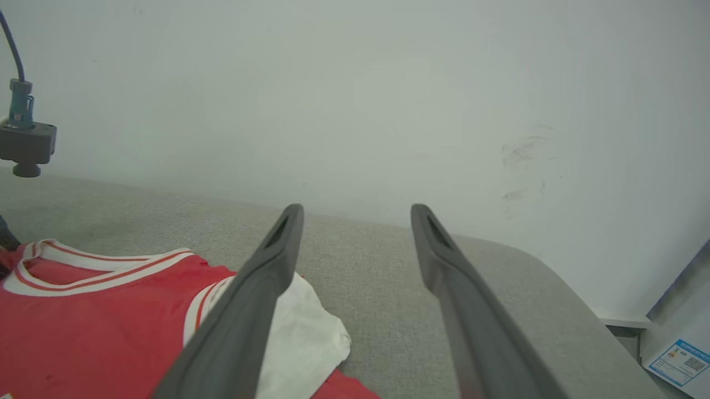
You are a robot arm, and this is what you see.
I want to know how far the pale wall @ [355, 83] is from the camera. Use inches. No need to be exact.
about 19 in
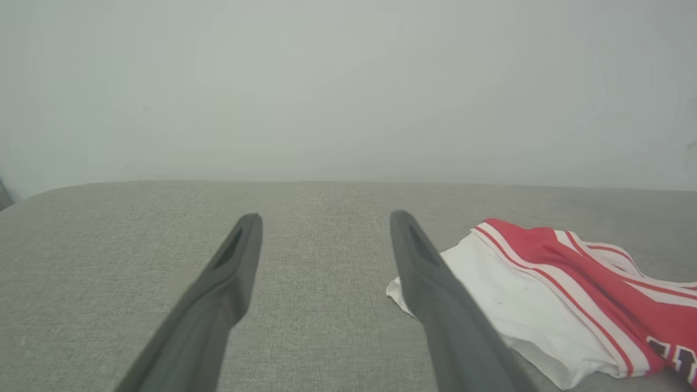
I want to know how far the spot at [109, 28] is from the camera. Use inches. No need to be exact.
about 19 in
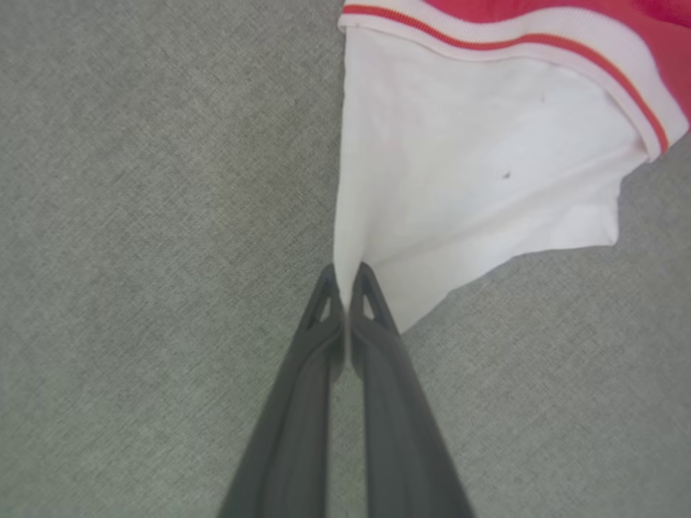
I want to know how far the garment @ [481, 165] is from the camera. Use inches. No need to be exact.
about 6 in
